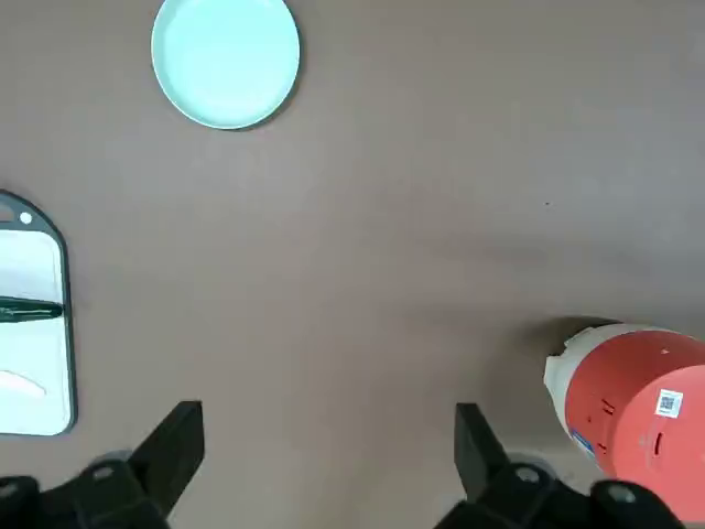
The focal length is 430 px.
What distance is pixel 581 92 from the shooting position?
53.5 centimetres

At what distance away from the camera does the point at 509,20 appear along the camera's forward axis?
52.5 cm

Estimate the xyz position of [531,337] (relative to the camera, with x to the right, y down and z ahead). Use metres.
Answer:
(0.245, 0.093, 0.588)

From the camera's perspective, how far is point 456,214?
1.856ft

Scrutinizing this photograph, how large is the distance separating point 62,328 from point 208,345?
212mm

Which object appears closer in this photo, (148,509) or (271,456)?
(148,509)

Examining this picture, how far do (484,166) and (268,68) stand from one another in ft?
0.995

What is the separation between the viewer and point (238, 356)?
2.001ft

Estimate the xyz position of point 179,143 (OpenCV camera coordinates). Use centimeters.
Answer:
(-23.3, -16.9, 56.6)

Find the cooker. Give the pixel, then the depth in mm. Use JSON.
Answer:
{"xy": [629, 402], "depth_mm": 413}

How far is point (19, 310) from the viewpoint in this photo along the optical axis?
58.6 centimetres

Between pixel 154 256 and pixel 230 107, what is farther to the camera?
pixel 154 256

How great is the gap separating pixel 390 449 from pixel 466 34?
57.0 cm

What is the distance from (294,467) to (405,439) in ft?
0.563

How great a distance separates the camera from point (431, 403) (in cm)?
60.9

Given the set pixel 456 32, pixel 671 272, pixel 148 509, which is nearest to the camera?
pixel 148 509

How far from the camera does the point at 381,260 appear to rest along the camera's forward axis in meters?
0.580

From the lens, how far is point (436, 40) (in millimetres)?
532
